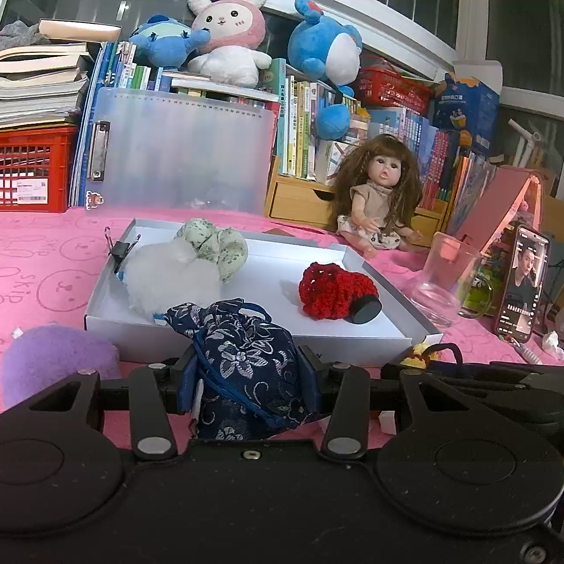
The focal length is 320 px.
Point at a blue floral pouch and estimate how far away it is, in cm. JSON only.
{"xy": [246, 355], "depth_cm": 13.4}
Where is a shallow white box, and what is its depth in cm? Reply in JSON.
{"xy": [268, 280], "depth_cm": 36.9}
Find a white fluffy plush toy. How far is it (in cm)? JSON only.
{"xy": [229, 57], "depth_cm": 53.8}
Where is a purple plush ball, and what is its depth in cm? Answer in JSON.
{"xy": [48, 353], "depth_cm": 14.9}
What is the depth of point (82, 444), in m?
0.054
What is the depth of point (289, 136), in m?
0.637
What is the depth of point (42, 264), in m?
0.300
